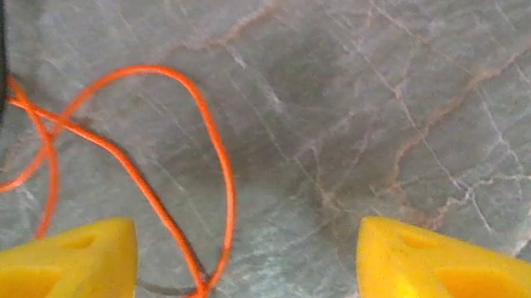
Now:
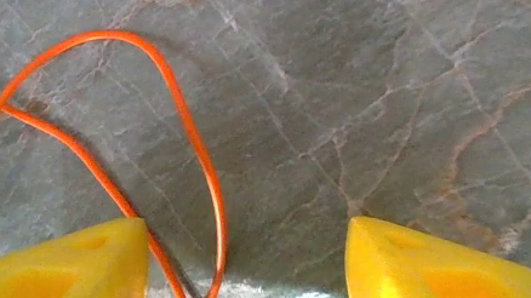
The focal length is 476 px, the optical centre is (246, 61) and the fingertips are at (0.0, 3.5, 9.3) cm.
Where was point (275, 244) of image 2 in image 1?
[269, 228]
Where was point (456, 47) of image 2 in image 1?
[397, 83]
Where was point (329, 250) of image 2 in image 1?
[309, 231]
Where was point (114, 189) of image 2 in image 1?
[145, 187]
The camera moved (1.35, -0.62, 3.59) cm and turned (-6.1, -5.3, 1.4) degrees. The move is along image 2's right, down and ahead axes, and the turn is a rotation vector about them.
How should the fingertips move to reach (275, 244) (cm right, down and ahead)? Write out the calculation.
Match in image 1: (269, 228)
Lens distortion: small
Corrected for the turn = (269, 228) rotated by (6.1, 5.3, -1.4) degrees = (315, 173)
Shift in y = 173 − 244 = -71 px
Pixels from centre = 173 − 61 = 112 px
Depth = (focal length × move down − pixels from centre × move ahead) ÷ shift = (476 × (-0.62) − 112 × 3.59) ÷ (-71) = (-295.12 − 402.08) ÷ (-71) = -697.2 ÷ (-71) = 9.8 cm
Right of the camera = (x − centre x) × depth ÷ focal length = (275 − 246) × 9.8 ÷ 476 = 0.6 cm
Down from the camera = (y − centre y) × depth ÷ focal length = (244 − 61) × 9.8 ÷ 476 = 3.8 cm
From the fingertips = (right, down, depth) − fingertips = (0.6, 3.8, 9.8) − (0.0, 3.5, 9.3) = (0.6, 0.3, 0.5) cm
Would the fingertips close on that exact spot? yes
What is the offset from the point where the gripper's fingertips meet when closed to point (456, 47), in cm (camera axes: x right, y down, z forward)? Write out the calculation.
Match in image 1: (397, 83)
Lens distortion: small
Corrected for the turn = (397, 83) rotated by (6.1, 5.3, -1.4) degrees = (447, 28)
Shift in y = 28 − 47 = -19 px
Pixels from centre = 28 − 61 = -33 px
Depth = (focal length × move down − pixels from centre × move ahead) ÷ shift = (476 × (-0.62) − (-33) × 3.59) ÷ (-19) = (-295.12 − (-118.47)) ÷ (-19) = -176.65 ÷ (-19) = 9.3 cm
Right of the camera = (x − centre x) × depth ÷ focal length = (456 − 246) × 9.3 ÷ 476 = 4.1 cm
Down from the camera = (y − centre y) × depth ÷ focal length = (47 − 61) × 9.3 ÷ 476 = -0.3 cm
From the fingertips = (right, down, depth) − fingertips = (4.1, -0.3, 9.3) − (0.0, 3.5, 9.3) = (4.1, -3.8, 0.0) cm
Would the fingertips close on that exact spot? no
